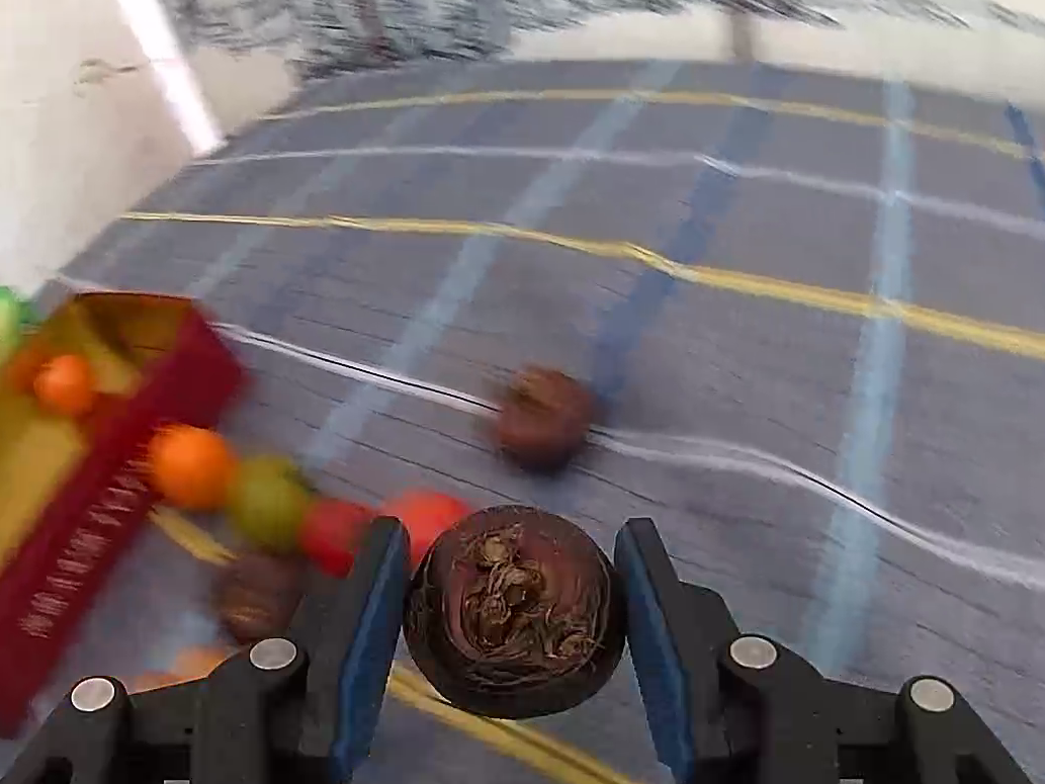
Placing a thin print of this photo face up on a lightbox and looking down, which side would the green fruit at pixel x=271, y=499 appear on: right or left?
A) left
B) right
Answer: A
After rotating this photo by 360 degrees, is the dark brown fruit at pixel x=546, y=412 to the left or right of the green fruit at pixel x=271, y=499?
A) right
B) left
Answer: A
